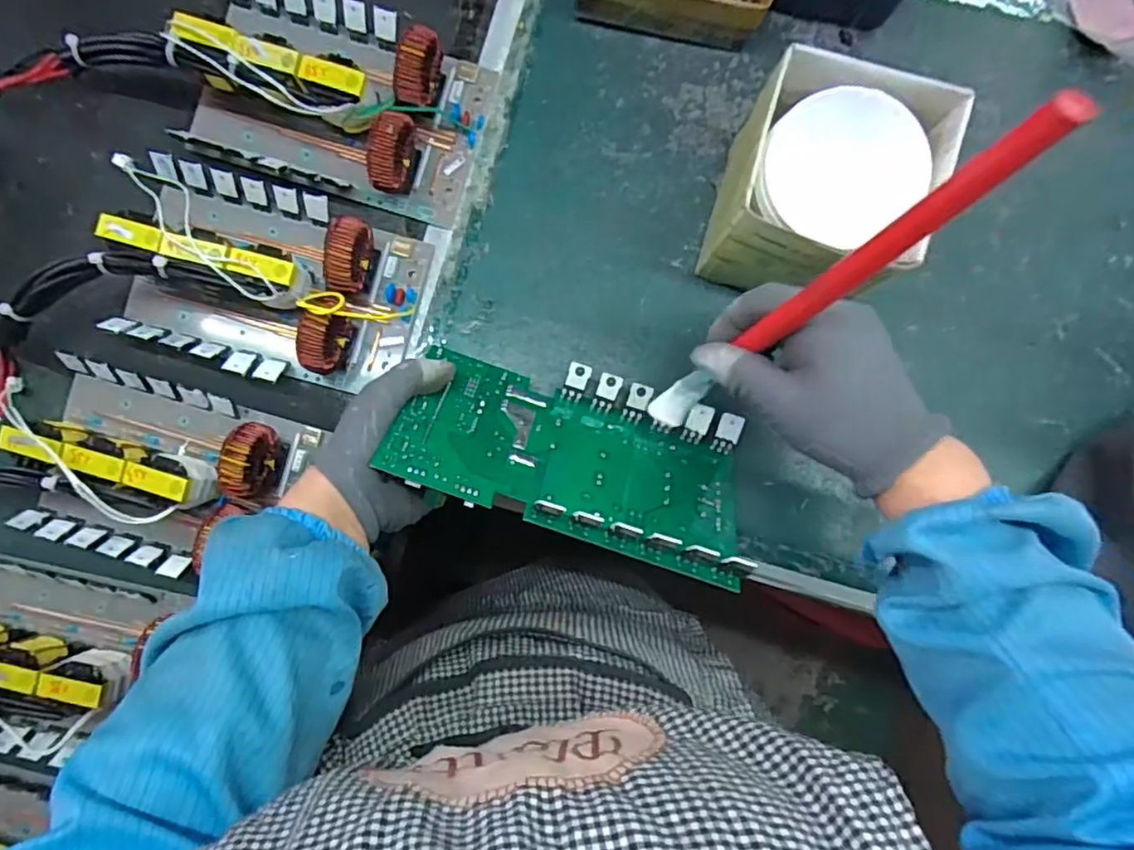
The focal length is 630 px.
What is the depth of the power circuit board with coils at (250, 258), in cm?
44.6
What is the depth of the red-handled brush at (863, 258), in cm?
31.7
